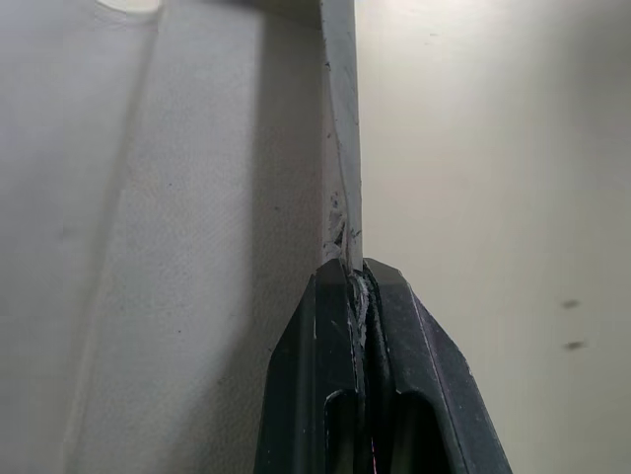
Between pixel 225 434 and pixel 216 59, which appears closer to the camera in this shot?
pixel 225 434

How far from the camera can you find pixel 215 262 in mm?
99

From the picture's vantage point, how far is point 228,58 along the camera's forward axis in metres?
0.133

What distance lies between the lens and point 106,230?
101 mm

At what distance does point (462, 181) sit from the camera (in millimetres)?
130

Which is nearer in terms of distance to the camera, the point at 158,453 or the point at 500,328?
the point at 158,453

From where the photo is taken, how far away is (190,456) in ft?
0.252

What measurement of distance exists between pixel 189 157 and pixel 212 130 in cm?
1.2

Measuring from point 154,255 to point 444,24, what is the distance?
14.9 cm

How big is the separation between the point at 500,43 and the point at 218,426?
0.175 meters

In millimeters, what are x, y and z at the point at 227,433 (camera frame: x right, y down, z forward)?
(-18, 40, 80)

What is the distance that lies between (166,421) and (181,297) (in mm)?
27

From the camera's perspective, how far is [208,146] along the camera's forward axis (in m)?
0.116

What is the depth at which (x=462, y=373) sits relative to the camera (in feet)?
0.202

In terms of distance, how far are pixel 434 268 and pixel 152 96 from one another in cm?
10.3

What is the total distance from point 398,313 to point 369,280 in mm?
12

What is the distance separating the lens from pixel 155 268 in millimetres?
96

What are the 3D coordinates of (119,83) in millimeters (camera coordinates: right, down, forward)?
(-65, -51, 128)

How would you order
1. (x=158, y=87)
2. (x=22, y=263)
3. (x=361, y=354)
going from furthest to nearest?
1. (x=158, y=87)
2. (x=22, y=263)
3. (x=361, y=354)

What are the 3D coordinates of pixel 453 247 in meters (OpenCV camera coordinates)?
(0.042, 0.003, 0.119)

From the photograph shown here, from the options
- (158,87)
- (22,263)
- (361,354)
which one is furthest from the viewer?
(158,87)

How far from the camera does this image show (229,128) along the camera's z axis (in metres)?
0.120

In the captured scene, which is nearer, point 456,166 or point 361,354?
point 361,354
